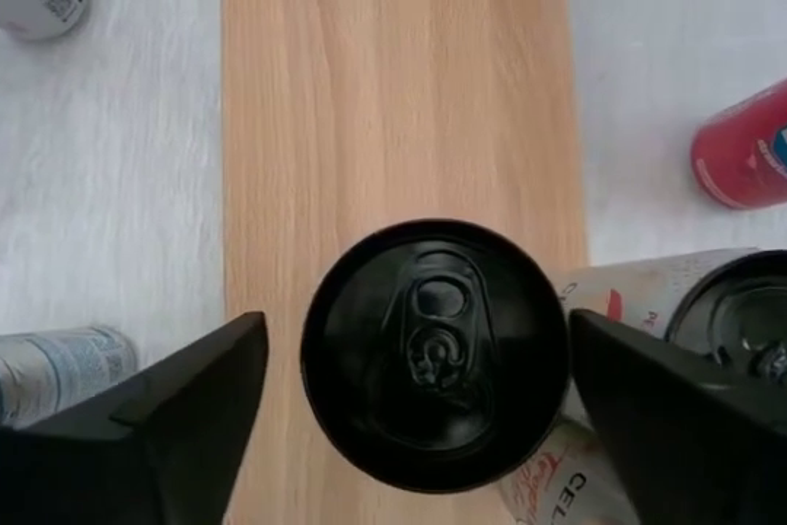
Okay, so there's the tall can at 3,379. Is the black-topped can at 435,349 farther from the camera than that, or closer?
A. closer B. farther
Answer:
A
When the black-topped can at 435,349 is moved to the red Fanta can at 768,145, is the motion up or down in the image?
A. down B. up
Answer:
B
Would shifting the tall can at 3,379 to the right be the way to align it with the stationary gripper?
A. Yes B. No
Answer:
A
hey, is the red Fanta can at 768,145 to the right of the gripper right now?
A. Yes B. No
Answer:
A
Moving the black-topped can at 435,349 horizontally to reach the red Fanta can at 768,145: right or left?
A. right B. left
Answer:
A
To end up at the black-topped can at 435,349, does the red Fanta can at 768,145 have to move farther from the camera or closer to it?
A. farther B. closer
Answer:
B
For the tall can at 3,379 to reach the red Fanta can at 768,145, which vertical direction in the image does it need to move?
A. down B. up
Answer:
B
